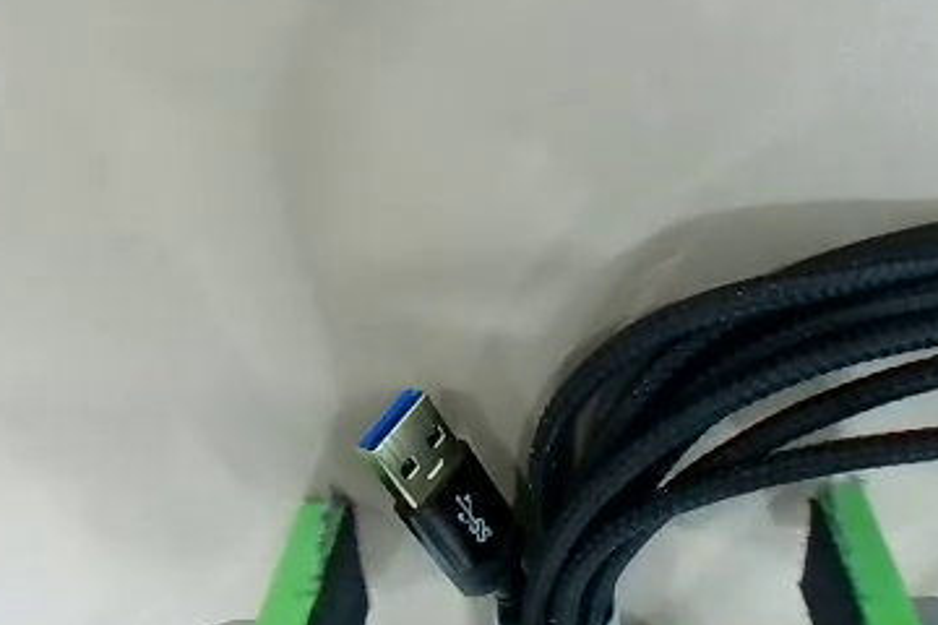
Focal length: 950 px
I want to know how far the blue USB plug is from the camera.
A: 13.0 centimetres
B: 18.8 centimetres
A
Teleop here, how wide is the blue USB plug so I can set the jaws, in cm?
1.3 centimetres
